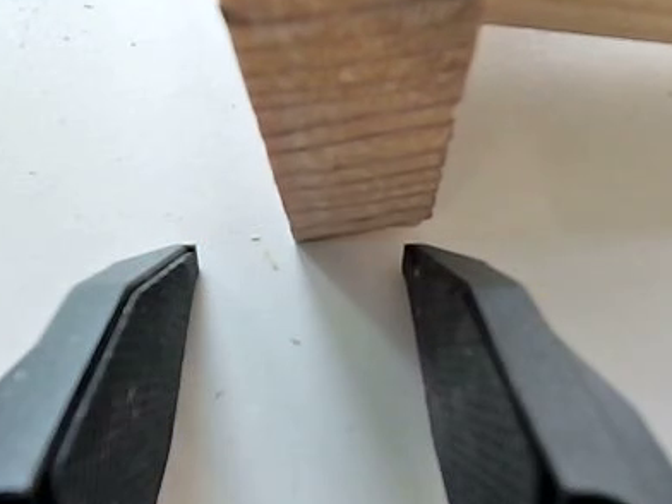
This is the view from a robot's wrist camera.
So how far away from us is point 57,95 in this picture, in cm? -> 11.3 cm
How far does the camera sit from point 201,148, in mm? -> 111 mm
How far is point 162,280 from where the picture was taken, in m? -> 0.079 m
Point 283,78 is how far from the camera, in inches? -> 2.3 in
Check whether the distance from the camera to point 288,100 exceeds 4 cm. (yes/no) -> yes
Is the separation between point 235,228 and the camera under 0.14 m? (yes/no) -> yes
